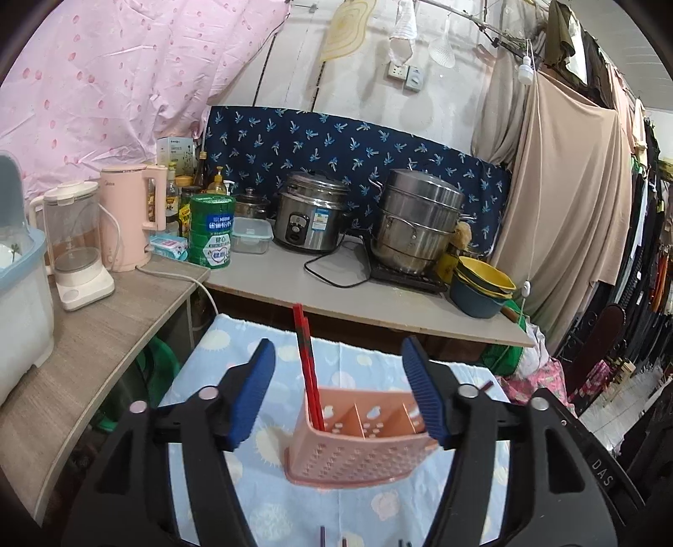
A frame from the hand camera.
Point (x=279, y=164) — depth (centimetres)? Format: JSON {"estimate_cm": 104}
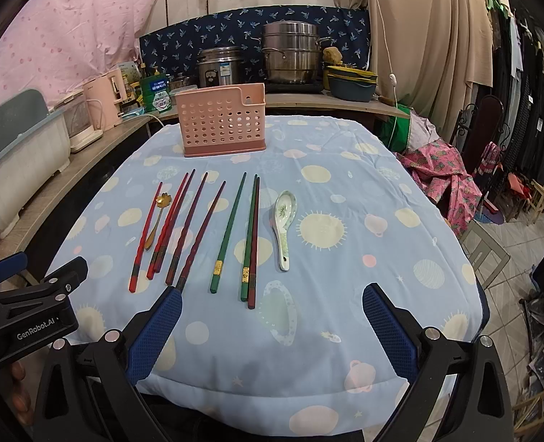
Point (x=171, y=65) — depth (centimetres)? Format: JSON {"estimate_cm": 108}
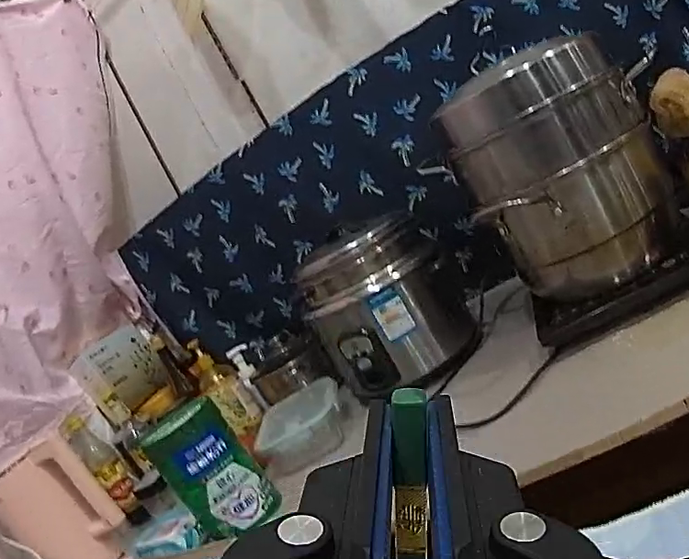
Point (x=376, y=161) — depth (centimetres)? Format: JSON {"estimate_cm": 108}
